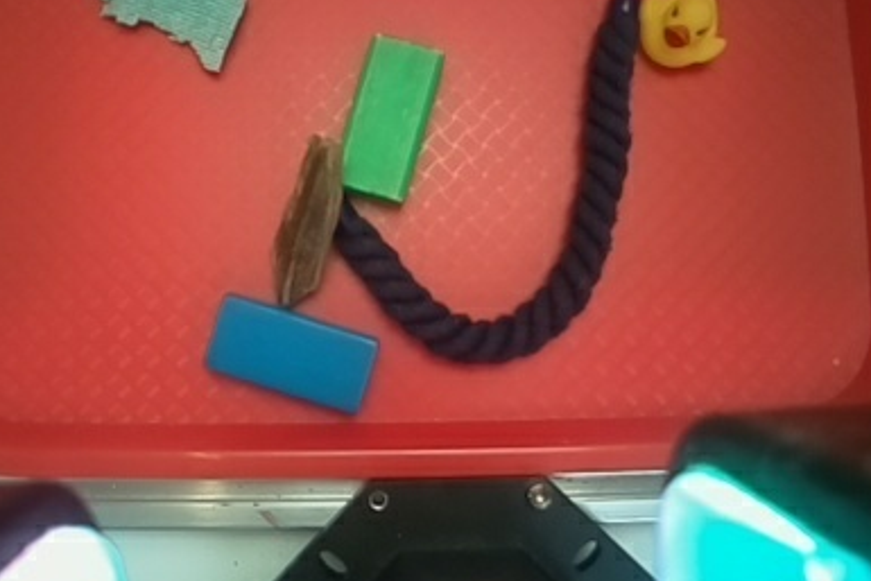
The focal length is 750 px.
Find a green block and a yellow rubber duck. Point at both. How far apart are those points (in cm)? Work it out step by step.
Green block: at (392, 116), depth: about 28.9 cm
Yellow rubber duck: at (684, 25), depth: about 28.4 cm
Offset in the image plane: about 11.8 cm
Depth offset = 28.9 - 28.4 = 0.5 cm
Total distance = sqrt(offset in the image plane^2 + depth offset^2) = sqrt(11.8^2 + 0.5^2) = 11.8 cm
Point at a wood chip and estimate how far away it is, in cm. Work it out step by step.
Position in the image: (306, 220)
Edges: (284, 307), (334, 140)
Span in the image = sqrt((334 - 284)^2 + (307 - 140)^2) = 174 px
Physical span: about 6.6 cm
Depth = focal length * physical span / span in the image = 750 * 6.6 / 174 = 28.4 cm
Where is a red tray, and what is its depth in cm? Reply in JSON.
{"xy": [53, 276], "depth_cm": 29.1}
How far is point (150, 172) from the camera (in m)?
0.29
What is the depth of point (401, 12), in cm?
30.1
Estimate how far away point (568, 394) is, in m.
0.29
